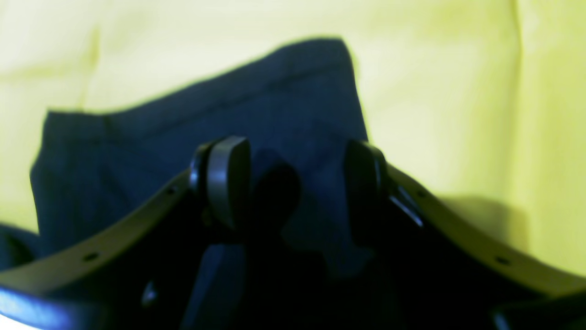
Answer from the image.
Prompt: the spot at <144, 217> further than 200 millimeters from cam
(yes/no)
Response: no

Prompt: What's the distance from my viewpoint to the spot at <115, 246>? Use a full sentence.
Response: The camera is separated from the spot at <115, 246> by 56 millimeters.

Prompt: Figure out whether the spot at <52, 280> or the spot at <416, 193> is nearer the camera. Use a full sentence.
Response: Between the spot at <416, 193> and the spot at <52, 280>, the one that comes first in depth is the spot at <52, 280>.

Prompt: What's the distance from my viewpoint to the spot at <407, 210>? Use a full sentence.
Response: The distance from the camera to the spot at <407, 210> comes out to 74 millimeters.

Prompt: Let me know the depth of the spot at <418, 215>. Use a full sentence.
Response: In camera coordinates, the spot at <418, 215> has a depth of 69 millimeters.

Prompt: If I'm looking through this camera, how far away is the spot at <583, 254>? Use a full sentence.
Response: The distance from the camera to the spot at <583, 254> is 94 millimeters.

